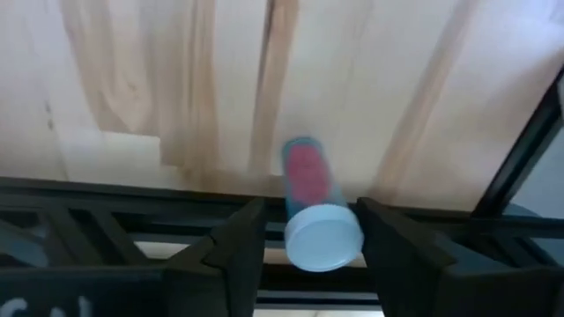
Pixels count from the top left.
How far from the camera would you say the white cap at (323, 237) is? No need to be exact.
About 9 cm
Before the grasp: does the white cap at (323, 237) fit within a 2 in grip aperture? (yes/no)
Yes
